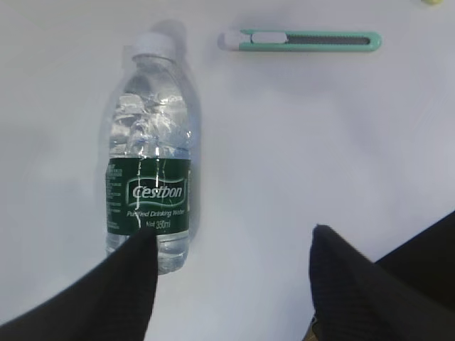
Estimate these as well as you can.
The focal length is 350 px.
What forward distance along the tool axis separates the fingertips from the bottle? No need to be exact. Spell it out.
five inches

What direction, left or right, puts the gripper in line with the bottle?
left

